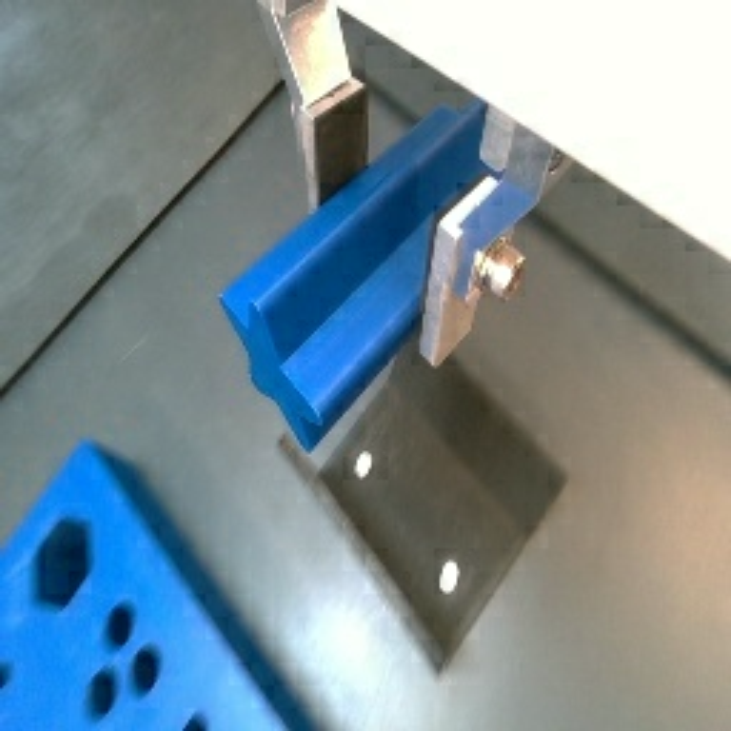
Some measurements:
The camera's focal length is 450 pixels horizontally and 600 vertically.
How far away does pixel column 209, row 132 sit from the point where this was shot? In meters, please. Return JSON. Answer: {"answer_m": 0.418}
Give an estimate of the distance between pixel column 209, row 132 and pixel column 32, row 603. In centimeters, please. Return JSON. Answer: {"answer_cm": 31.7}
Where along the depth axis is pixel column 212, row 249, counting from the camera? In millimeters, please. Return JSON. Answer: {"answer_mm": 397}
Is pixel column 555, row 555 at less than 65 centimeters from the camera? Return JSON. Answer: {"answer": true}
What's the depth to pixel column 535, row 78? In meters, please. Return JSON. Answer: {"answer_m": 0.070}
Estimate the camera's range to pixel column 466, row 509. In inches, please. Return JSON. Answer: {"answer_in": 11.1}
